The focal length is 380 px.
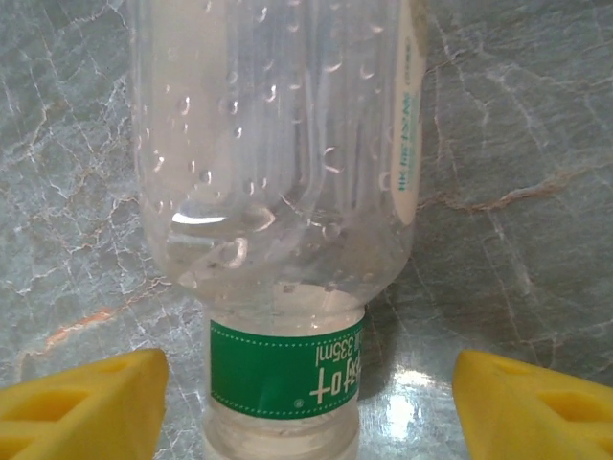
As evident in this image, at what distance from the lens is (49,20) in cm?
16.2

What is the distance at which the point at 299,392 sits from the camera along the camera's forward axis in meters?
0.084

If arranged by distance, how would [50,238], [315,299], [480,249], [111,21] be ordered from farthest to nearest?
[50,238] > [111,21] > [480,249] > [315,299]

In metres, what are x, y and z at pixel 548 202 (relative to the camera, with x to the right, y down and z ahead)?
(0.061, -0.006, 0.095)

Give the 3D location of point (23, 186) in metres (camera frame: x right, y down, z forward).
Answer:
(-0.139, -0.020, 0.179)

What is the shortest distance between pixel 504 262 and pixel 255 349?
69 millimetres

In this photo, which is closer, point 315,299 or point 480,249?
point 315,299

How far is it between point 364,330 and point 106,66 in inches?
5.65

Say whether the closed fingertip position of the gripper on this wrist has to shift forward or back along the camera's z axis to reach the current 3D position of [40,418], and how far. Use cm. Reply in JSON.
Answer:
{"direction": "back", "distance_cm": 2.3}

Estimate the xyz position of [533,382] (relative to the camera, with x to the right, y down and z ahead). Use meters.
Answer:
(0.044, 0.031, 0.073)

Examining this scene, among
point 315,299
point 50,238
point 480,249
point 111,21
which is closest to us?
point 315,299

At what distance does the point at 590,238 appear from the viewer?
0.303ft

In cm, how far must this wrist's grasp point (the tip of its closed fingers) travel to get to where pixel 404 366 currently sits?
3.6

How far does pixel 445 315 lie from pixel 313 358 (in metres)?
0.046

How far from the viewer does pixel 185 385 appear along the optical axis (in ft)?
0.493

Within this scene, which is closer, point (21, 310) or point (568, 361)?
point (568, 361)

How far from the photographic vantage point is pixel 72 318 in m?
0.174

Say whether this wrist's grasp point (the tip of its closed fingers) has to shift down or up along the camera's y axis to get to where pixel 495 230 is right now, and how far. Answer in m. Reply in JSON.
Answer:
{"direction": "up", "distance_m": 0.034}

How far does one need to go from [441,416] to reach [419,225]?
0.058m

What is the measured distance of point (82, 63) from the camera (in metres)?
0.156

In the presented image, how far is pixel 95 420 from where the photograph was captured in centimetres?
6.3

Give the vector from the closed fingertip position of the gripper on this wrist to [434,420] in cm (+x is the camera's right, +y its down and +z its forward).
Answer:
(3.7, 2.3, 1.9)

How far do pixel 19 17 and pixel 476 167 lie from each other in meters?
0.205

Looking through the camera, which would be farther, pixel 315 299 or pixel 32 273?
pixel 32 273

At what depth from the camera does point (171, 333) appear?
0.494ft

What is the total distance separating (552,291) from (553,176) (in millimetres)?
30

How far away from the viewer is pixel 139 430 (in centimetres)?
7.8
